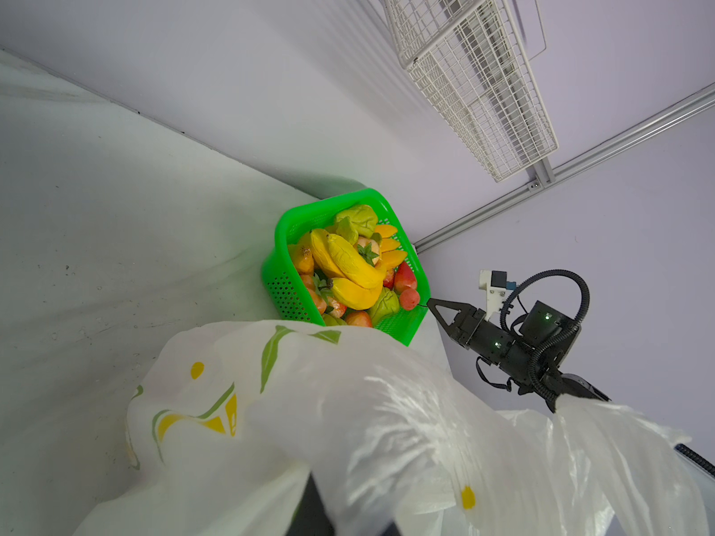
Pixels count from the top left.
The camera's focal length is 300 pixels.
Prompt: Please report the distance between the lens and the spot at pixel (x=2, y=69). (in mm) Use a full sentence.
Response: From where the picture was taken, the spot at pixel (x=2, y=69) is about 291mm away.

Prompt: how far away is the spot at pixel (x=460, y=51) from the camera in this shot
(in mm) Use a full sentence.
Response: The depth of the spot at pixel (x=460, y=51) is 439mm.

Prompt: If I'm looking through this camera, how far away is the spot at pixel (x=49, y=178) (mm)? Use a full sentence.
Response: From where the picture was taken, the spot at pixel (x=49, y=178) is about 290mm away.

